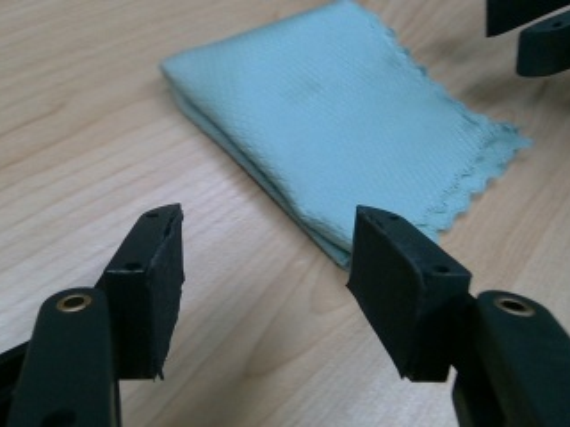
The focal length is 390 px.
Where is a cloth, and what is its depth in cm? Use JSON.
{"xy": [350, 107], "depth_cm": 18.5}
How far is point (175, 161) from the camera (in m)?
0.155
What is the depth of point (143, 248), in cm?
7.7
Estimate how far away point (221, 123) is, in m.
0.156
